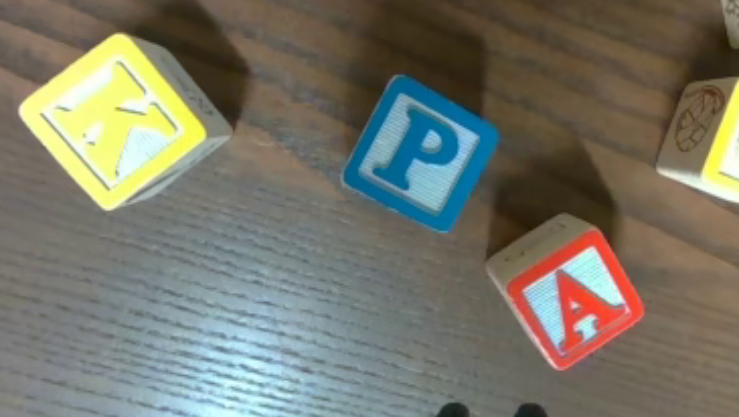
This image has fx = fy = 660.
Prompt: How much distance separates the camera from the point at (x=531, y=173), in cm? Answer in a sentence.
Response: Looking through the camera, the point at (x=531, y=173) is about 19 cm away.

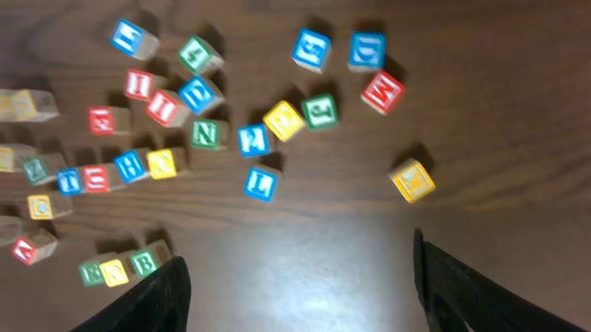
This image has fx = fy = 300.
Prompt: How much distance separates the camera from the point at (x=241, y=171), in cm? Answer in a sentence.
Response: Looking through the camera, the point at (x=241, y=171) is about 35 cm away.

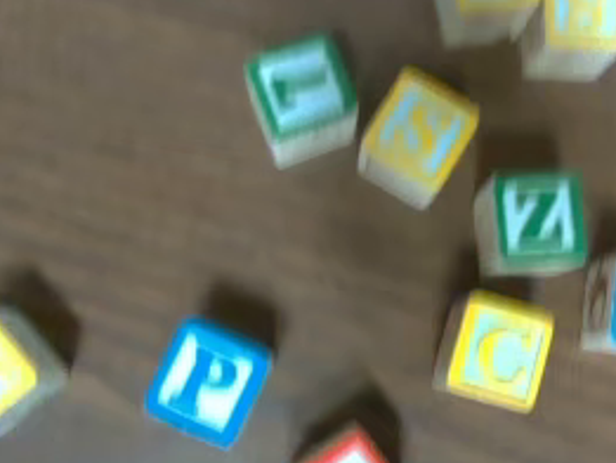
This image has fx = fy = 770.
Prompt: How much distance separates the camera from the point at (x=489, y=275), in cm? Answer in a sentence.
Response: Looking through the camera, the point at (x=489, y=275) is about 27 cm away.

